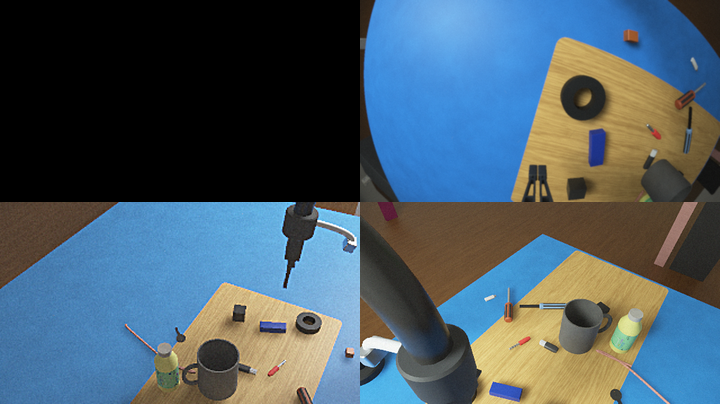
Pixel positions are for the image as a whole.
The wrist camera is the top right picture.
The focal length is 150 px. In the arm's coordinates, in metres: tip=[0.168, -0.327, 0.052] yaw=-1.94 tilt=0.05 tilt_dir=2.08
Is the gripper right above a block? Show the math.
Block: pixel (596, 147)
Spot straight below the gripper: (539, 139)
Gap right in the picture ≈ 0.091 m
Gap up in the picture ≈ -0.006 m
Picture right, in the arm's axes = (cos(yaw), sin(yaw)) = (cos(-1.94), sin(-1.94)) = (-0.361, -0.933)
Picture up, in the arm's axes = (-sin(yaw), cos(yaw)) = (0.933, -0.361)
Move = gap right × picture right + gap up × picture up = 0.091 × (-0.361, -0.933) + (-0.006) × (0.933, -0.361) = (-0.038, -0.083) m
Goal = tip + move = (0.168, -0.327) + (-0.038, -0.083) = (0.130, -0.410) m
Length of the move = √((-0.038)² + (-0.083)²) = 0.091 m
Lined up (within 0.02 m)? 0.091 ≥ 0.02, so no
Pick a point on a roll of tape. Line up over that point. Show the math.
Roll of tape: pixel (594, 101)
Spot straight below the gripper: (539, 139)
Gap right in the picture ≈ 0.077 m
Gap up in the picture ≈ 0.070 m
Picture right, in the arm's axes = (cos(yaw), sin(yaw)) = (cos(-1.94), sin(-1.94)) = (-0.361, -0.933)
Picture up, in the arm's axes = (-sin(yaw), cos(yaw)) = (0.933, -0.361)
Move = gap right × picture right + gap up × picture up = 0.077 × (-0.361, -0.933) + 0.070 × (0.933, -0.361) = (0.038, -0.097) m
Goal = tip + move = (0.168, -0.327) + (0.038, -0.097) = (0.206, -0.424) m
Length of the move = √(0.038² + (-0.097)²) = 0.104 m
Lined up before the move (within 0.02 m)? 0.104 ≥ 0.02, so no
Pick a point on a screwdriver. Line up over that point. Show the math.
Screwdriver: pixel (687, 97)
Spot straight below the gripper: (539, 139)
Gap right in the picture ≈ 0.292 m
Gap up in the picture ≈ 0.081 m
Picture right, in the arm's axes = (cos(yaw), sin(yaw)) = (cos(-1.94), sin(-1.94)) = (-0.361, -0.933)
Picture up, in the arm's axes = (-sin(yaw), cos(yaw)) = (0.933, -0.361)
Move = gap right × picture right + gap up × picture up = 0.292 × (-0.361, -0.933) + 0.081 × (0.933, -0.361) = (-0.030, -0.302) m
Goal = tip + move = (0.168, -0.327) + (-0.030, -0.302) = (0.138, -0.629) m
Length of the move = √((-0.030)² + (-0.302)²) = 0.303 m
Lined up before the move (within 0.02 m)? 0.303 ≥ 0.02, so no
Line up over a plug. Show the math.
Plug: pixel (653, 131)
Spot straight below the gripper: (539, 139)
Gap right in the picture ≈ 0.219 m
Gap up in the picture ≈ 0.008 m
Picture right, in the arm's axes = (cos(yaw), sin(yaw)) = (cos(-1.94), sin(-1.94)) = (-0.361, -0.933)
Picture up, in the arm's axes = (-sin(yaw), cos(yaw)) = (0.933, -0.361)
Move = gap right × picture right + gap up × picture up = 0.219 × (-0.361, -0.933) + 0.008 × (0.933, -0.361) = (-0.072, -0.207) m
Goal = tip + move = (0.168, -0.327) + (-0.072, -0.207) = (0.096, -0.534) m
Length of the move = √((-0.072)² + (-0.207)²) = 0.219 m
Lined up before the move (within 0.02 m)? 0.219 ≥ 0.02, so no
